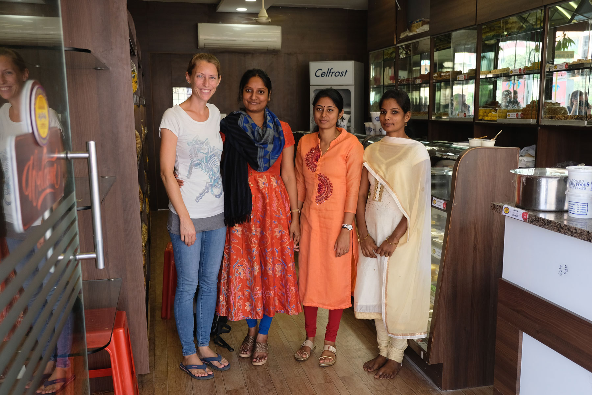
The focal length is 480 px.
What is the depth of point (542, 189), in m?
1.666
